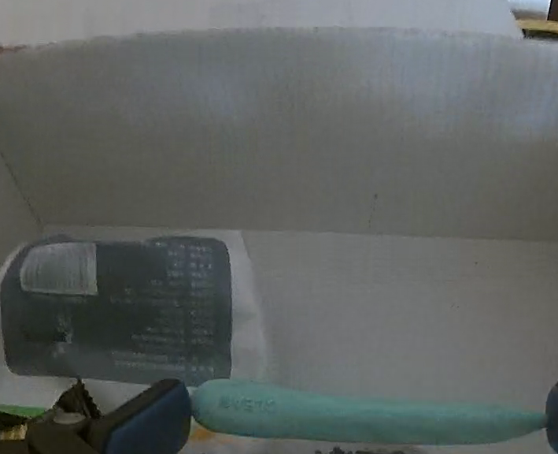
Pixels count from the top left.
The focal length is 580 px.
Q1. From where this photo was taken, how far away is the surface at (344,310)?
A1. 25.3 cm, roughly.

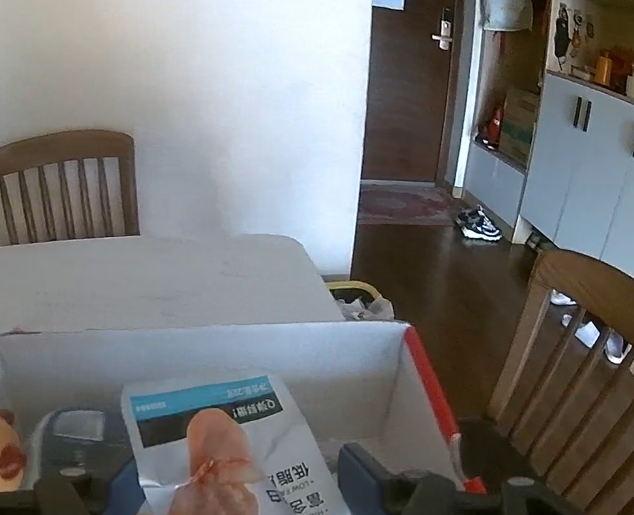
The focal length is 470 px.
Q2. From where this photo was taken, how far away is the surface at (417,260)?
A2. 229.6 cm, roughly.

